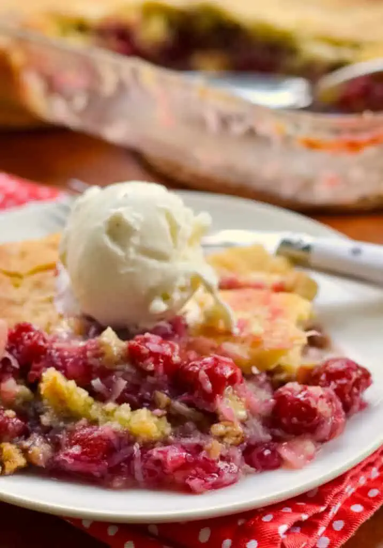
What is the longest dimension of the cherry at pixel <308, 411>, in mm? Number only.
21
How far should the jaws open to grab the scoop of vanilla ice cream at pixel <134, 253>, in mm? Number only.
48
